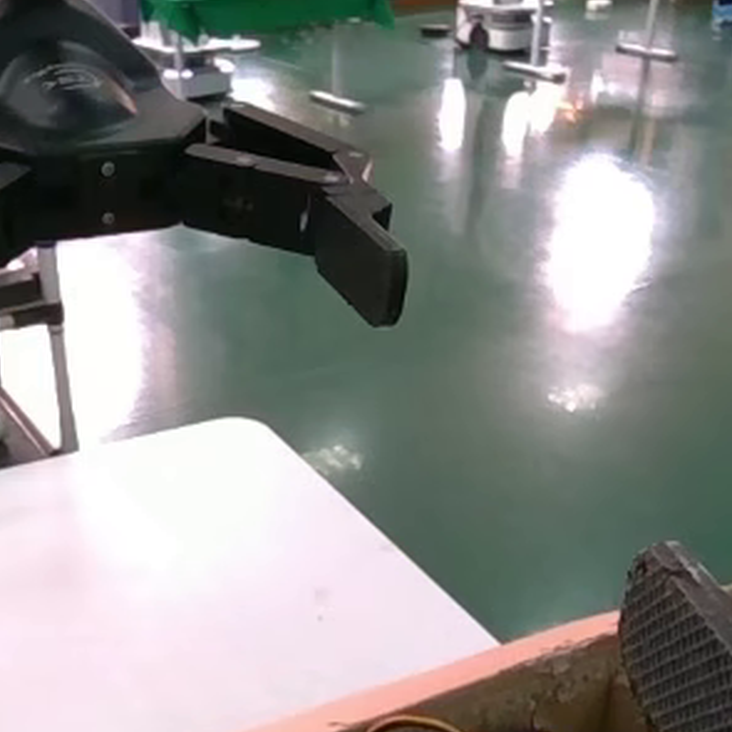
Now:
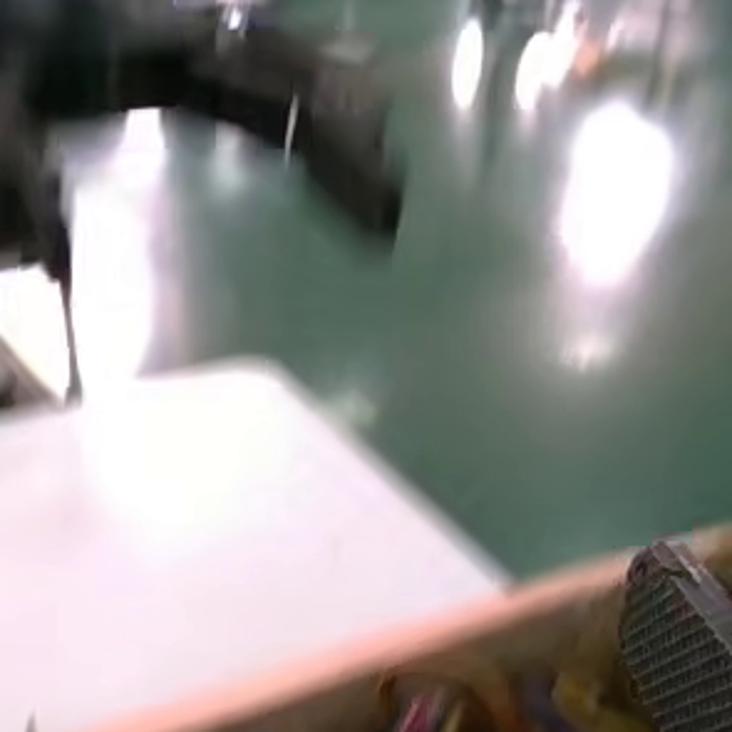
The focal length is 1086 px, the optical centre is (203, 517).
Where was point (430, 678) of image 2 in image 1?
out of view
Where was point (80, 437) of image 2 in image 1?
[74, 489]
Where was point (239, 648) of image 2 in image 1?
[229, 701]
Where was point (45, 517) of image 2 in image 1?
[38, 569]
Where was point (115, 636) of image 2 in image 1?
[107, 688]
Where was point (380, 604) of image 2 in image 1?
[369, 656]
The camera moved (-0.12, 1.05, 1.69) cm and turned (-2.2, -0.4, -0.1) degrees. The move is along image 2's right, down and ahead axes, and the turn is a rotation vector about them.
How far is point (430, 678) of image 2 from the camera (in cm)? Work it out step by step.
In image 1: out of view, so can't triangulate
Depth ~ 48.5 cm
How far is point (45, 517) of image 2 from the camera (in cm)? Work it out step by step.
In image 1: (38, 569)
Lens distortion: small
Without the rotation = (38, 569) rotated by (2.2, 0.4, 0.1) degrees = (46, 527)
Disparity in y = 527 - 517 = 10 px
Pixels from centre = 527 - 517 = 10 px
Depth = (focal length * move down - pixels from centre * move ahead) / disparity = (1086 * 1.05 - 10 * 1.69) / 10 = (1140.3 - 16.9) / 10 = 1123.4 / 10 = 112.3 cm
